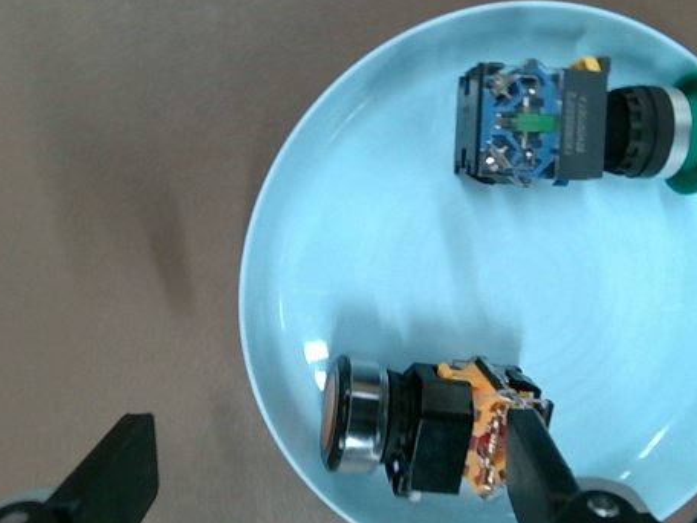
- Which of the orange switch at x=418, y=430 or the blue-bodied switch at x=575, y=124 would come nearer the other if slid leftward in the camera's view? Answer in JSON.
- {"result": "the blue-bodied switch"}
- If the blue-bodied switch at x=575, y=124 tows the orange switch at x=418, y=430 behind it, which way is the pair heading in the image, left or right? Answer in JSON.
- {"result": "right"}
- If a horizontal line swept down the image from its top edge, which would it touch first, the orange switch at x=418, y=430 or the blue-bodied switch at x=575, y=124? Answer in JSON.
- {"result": "the blue-bodied switch"}
